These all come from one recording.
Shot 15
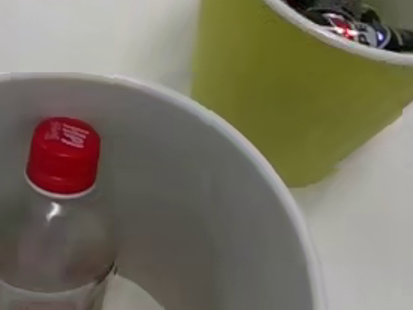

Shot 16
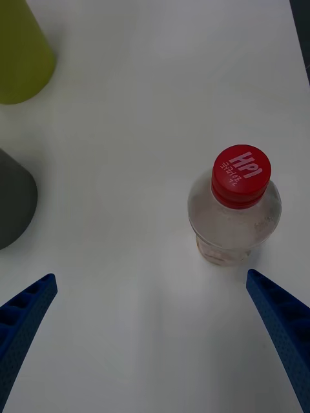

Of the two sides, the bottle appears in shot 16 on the right.
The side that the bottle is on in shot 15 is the left.
